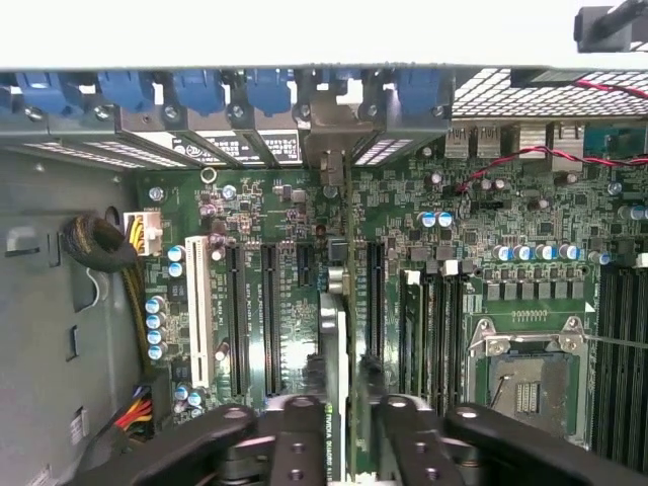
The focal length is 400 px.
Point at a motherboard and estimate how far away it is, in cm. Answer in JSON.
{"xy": [467, 291], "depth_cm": 23.9}
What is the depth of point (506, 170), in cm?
23.2
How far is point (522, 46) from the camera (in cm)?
8.1
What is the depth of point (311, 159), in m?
0.197
